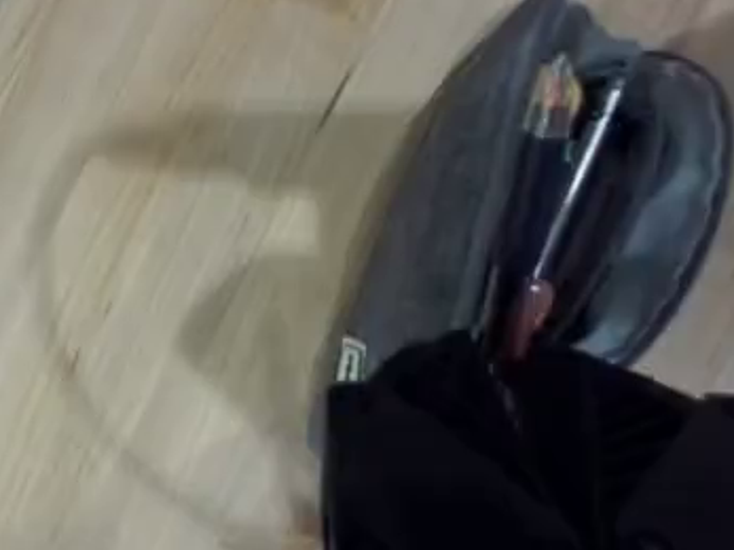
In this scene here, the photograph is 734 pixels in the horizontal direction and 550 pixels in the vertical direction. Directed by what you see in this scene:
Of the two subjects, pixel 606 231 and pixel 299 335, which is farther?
pixel 299 335

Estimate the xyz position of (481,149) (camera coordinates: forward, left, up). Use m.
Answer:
(0.317, -0.046, 0.051)

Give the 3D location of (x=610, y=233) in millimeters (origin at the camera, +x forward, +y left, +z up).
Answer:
(332, -101, 17)

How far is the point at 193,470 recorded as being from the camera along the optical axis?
0.366 m

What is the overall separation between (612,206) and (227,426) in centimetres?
20.2

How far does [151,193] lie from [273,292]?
0.075 metres

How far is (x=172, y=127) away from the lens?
14.16 inches

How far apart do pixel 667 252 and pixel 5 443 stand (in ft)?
1.005

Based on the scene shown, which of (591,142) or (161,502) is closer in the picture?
(591,142)

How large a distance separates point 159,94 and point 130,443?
0.549 feet

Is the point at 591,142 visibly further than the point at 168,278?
No

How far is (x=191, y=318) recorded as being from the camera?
36.4cm

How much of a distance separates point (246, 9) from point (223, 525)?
24.7 cm

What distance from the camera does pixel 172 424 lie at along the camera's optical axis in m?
0.365

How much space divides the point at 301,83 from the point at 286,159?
0.036 meters

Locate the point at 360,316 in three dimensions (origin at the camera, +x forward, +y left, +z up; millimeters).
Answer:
(347, 3, -19)

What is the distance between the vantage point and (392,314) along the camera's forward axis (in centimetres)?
32.9

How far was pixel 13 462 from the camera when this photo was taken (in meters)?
0.359

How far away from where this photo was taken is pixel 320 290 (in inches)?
14.49

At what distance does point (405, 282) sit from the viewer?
32.9 cm

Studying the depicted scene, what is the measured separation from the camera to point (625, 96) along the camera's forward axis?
1.125ft
